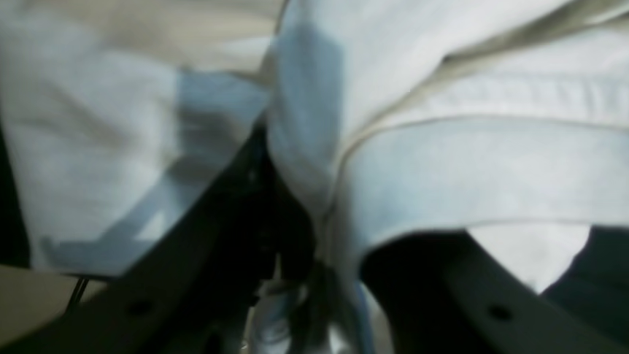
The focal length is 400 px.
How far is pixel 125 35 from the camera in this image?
14.8 centimetres

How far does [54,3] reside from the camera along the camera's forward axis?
14.3 cm

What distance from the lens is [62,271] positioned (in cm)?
19.7

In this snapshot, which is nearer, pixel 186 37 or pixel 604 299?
pixel 186 37

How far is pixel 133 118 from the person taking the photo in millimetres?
159

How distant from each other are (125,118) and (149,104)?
11mm

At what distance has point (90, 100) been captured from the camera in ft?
0.511

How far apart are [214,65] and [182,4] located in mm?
24

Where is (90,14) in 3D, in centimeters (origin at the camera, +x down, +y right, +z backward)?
(-6.0, -8.2, -14.5)

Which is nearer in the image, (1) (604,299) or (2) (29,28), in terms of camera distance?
(2) (29,28)

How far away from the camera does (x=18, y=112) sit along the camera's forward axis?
0.162 metres

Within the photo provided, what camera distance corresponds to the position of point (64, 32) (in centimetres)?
14.7

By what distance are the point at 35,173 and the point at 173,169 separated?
6.0 cm

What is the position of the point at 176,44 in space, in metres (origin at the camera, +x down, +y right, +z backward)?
(-0.050, -0.052, -0.150)

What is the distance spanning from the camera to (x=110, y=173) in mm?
172

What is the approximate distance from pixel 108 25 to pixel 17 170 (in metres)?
0.079

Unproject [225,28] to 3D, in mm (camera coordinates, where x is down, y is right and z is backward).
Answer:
(-56, -33, -148)

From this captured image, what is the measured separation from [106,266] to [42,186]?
4.7cm

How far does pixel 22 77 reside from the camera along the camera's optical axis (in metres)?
0.156
